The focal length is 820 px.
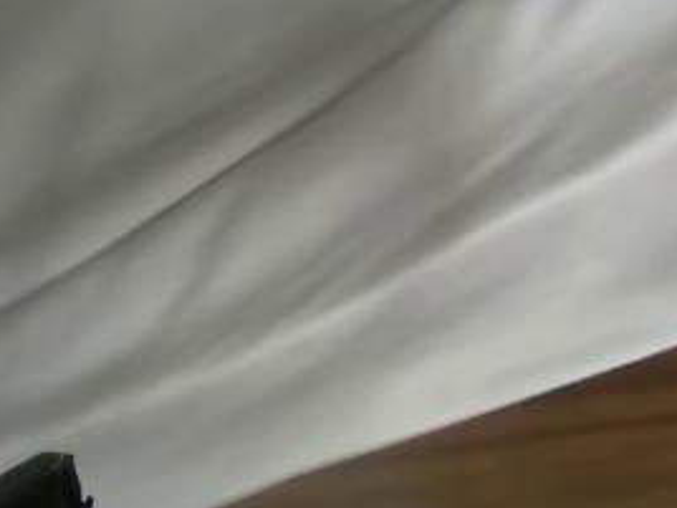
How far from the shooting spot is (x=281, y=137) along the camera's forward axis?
21.1 centimetres

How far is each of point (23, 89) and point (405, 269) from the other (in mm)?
121

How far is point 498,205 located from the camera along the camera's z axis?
0.19 metres

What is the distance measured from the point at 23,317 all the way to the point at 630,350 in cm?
17.7

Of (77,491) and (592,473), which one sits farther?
(592,473)

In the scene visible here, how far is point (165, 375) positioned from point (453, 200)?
0.331 ft

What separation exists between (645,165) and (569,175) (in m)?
0.02

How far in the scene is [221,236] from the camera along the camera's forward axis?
8.85 inches

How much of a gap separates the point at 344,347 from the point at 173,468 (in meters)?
0.07

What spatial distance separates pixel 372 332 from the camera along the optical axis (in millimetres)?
214

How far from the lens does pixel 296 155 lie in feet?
0.69

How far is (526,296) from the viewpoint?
7.67 inches

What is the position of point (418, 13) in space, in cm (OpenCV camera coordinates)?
(1.9, -5.6, 18.9)

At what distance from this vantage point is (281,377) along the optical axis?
22.8 cm

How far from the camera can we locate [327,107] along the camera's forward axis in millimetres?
204

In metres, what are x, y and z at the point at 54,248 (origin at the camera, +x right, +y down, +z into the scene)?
(-0.081, -0.002, 0.249)

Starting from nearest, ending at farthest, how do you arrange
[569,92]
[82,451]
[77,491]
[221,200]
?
[77,491], [569,92], [221,200], [82,451]

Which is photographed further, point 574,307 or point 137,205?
point 137,205

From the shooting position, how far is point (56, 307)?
25.3cm

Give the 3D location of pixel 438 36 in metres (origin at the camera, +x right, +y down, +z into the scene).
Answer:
(0.024, -0.051, 0.188)

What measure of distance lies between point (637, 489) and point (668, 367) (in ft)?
0.11

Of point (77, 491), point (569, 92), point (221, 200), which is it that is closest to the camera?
point (77, 491)
